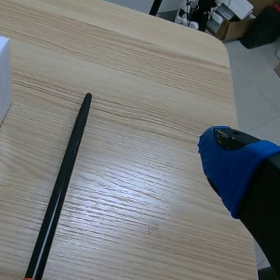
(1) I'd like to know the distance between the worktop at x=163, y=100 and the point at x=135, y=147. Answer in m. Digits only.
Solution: 0.082
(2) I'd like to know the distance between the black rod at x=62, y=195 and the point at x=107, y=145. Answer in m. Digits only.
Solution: 0.072
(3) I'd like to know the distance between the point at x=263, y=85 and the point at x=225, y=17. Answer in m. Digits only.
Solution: 0.471
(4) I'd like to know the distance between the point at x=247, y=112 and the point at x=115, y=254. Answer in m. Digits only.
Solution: 1.476
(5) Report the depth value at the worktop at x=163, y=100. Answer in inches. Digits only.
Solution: 13.7
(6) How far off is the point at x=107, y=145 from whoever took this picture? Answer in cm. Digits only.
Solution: 28.8
